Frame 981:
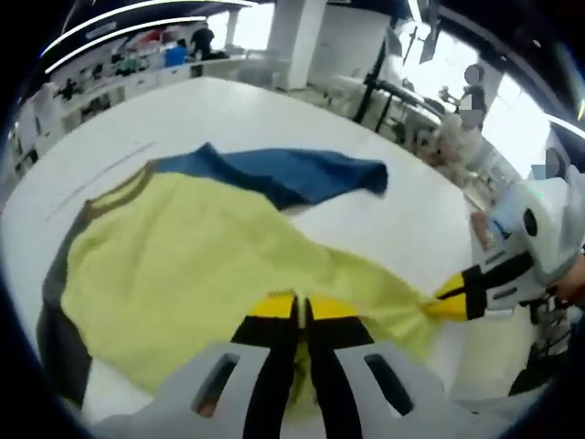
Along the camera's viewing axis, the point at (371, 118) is 159.5cm out.
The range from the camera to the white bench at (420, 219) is 25.7cm.
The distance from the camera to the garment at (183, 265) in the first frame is 14.4cm.
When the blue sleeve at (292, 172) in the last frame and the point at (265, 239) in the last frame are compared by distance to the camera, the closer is the point at (265, 239) in the last frame.
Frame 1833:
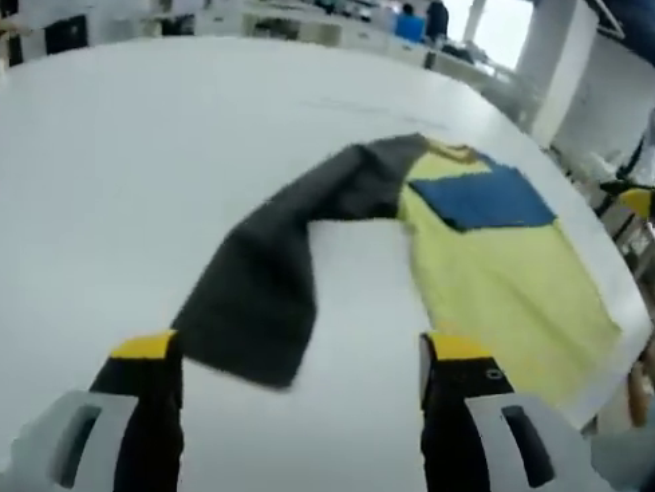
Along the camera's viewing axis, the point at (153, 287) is 17.8cm out.
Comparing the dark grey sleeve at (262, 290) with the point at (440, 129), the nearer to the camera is the dark grey sleeve at (262, 290).
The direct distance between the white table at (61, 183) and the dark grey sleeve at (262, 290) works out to 27.0cm.
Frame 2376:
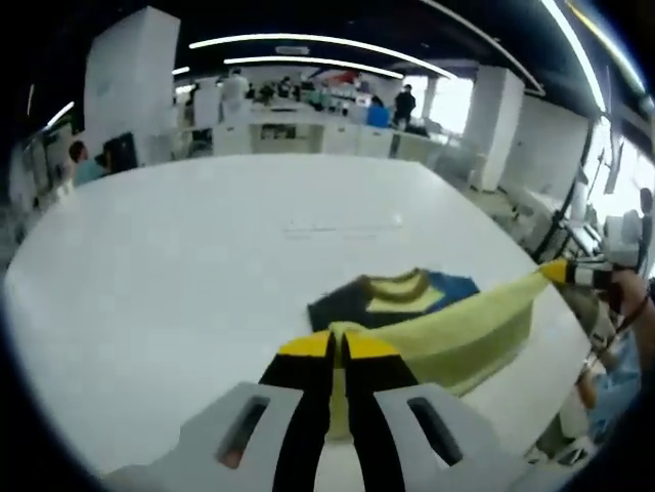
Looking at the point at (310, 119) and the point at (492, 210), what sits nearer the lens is the point at (310, 119).
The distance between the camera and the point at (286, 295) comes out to 32.6cm.
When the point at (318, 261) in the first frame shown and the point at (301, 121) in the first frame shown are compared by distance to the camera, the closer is the point at (318, 261) in the first frame shown.
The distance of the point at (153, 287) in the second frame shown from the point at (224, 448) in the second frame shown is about 12.3cm.
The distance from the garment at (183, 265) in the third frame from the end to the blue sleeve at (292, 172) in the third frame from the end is 18.1cm.
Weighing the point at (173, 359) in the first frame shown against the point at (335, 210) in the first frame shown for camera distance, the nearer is the point at (173, 359) in the first frame shown.
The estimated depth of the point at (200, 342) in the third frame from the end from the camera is 10.7cm.
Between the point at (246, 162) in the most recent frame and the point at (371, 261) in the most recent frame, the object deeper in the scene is the point at (246, 162) in the most recent frame.
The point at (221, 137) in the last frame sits 173.7cm from the camera.
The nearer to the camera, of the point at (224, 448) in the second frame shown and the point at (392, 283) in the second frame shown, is the point at (224, 448) in the second frame shown.
